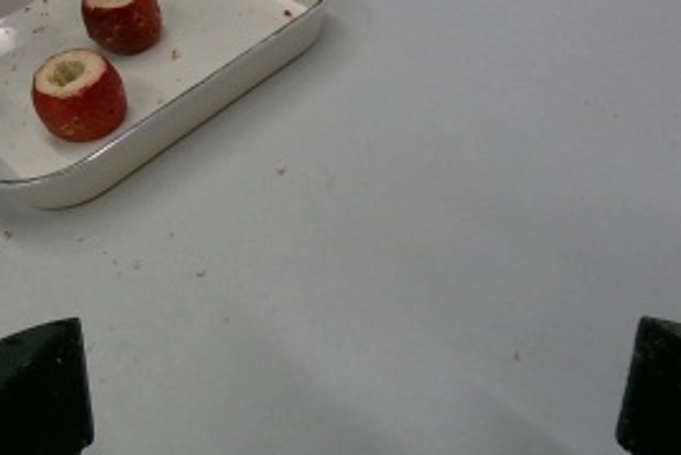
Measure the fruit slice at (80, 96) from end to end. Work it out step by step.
Real span: about 3.2 cm
Opposite edges: (80, 49), (80, 141)
Span in pixels = 141 - 49 = 92 px
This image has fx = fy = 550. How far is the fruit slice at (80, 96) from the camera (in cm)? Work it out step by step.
Distance = focal length * real span / span in pixels = 550 * 3.2 / 92 = 19.1 cm
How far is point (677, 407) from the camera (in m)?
0.077
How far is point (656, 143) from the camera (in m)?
0.162
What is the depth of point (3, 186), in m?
0.161
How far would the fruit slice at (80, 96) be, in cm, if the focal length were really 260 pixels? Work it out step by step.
Distance = focal length * real span / span in pixels = 260 * 3.2 / 92 = 9.0 cm
